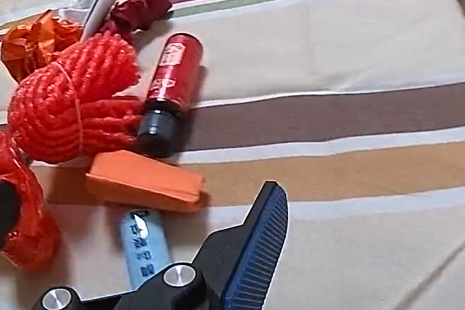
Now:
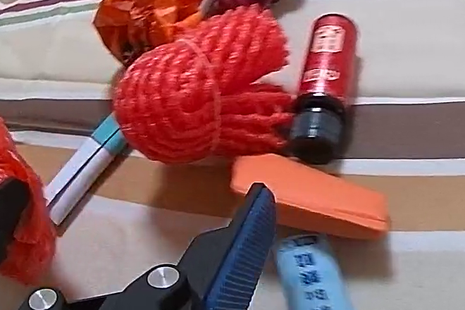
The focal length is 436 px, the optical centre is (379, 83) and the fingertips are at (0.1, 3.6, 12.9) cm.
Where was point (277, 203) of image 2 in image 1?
[113, 183]
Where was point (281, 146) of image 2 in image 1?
[131, 143]
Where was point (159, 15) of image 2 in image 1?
[41, 46]
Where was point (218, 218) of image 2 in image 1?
[96, 207]
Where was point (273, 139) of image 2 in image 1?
[125, 137]
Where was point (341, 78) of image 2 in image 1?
[177, 85]
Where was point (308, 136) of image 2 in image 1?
[149, 133]
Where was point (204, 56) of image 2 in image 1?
[66, 72]
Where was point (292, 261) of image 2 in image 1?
[128, 230]
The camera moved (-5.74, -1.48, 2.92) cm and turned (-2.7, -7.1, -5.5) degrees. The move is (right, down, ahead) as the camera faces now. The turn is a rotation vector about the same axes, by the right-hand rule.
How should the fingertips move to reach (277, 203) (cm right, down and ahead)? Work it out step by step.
Match in image 1: (113, 183)
Lens distortion: too large to triangulate
Depth by eye ≈ 13.4 cm
Right of the camera ≈ -3.3 cm
Down from the camera ≈ 3.8 cm
From the fingertips = (right, down, depth) - fingertips = (-3.3, 3.8, 13.4) - (0.1, 3.6, 12.9) = (-3.4, 0.2, 0.5) cm
Between the fingers? maybe
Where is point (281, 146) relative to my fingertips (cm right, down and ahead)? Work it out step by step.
Match in image 1: (131, 143)
Lens distortion: too large to triangulate
Depth by eye ≈ 16.3 cm
Right of the camera = (x - centre x) · depth / focal length = (281 - 379) · 16.3 / 436 = -3.7 cm
Down from the camera = (y - centre y) · depth / focal length = (146 - 83) · 16.3 / 436 = 2.4 cm
From the fingertips = (right, down, depth) - fingertips = (-3.7, 2.4, 16.3) - (0.1, 3.6, 12.9) = (-3.8, -1.2, 3.4) cm
Between the fingers? no
